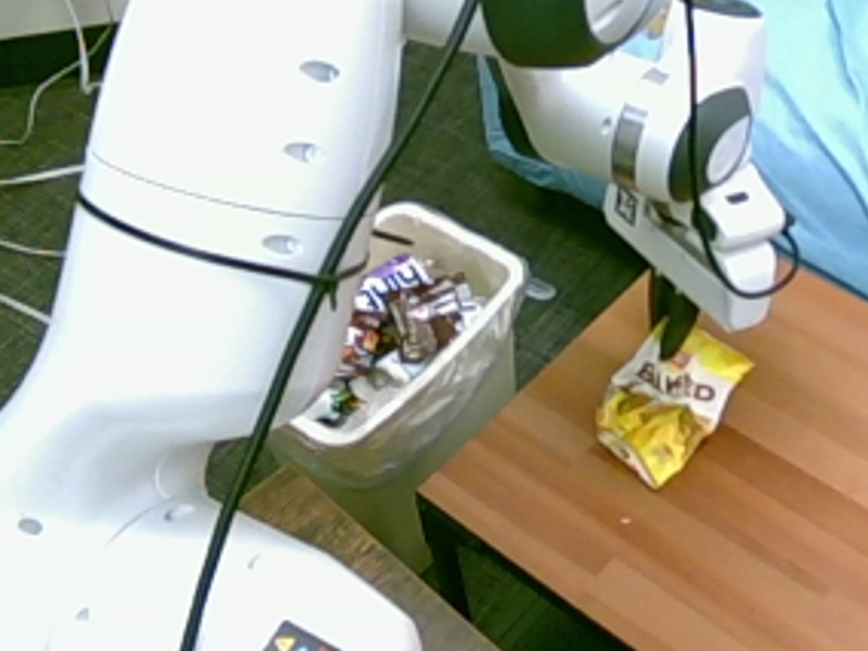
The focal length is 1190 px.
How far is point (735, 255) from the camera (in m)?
0.954
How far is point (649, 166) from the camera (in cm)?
85.7
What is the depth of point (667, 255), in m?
1.039
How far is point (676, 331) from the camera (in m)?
1.074
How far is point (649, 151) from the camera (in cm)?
85.2
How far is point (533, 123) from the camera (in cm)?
87.8
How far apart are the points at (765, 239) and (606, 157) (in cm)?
17.4
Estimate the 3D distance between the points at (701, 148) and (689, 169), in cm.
1.8
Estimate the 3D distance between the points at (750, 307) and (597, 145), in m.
0.206
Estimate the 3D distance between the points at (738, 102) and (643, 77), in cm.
7.2
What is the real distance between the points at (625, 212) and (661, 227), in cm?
5.9
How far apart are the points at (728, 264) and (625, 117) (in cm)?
16.5
